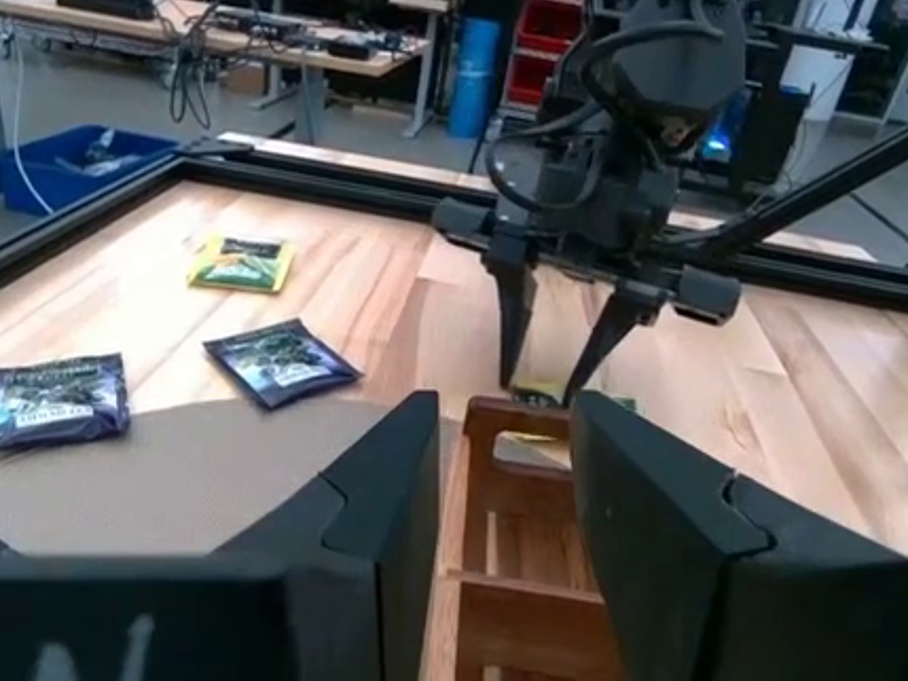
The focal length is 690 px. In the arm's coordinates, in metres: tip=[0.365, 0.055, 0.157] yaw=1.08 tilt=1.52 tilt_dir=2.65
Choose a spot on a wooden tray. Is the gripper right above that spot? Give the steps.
Wooden tray: at (517, 627)
Where the gripper would land: below the image
Offset right in the image ≈ 0.031 m
Offset up in the image ≈ 0.076 m
Image right, in the arm's axes = (cos(yaw), sin(yaw)) = (cos(1.08), sin(1.08)) = (0.471, 0.882)
Image up, in the arm's axes = (-sin(yaw), cos(yaw)) = (-0.882, 0.471)
Move = offset right × image right + offset up × image up = 0.031 × (0.471, 0.882) + 0.076 × (-0.882, 0.471) = (-0.052, 0.063) m
Target = tip + move = (0.365, 0.055) + (-0.052, 0.063) = (0.313, 0.118) m
Distance to move = √((-0.052)² + 0.063²) = 0.082 m
Lined up (within 0.02 m)? 0.082 ≥ 0.02, so no
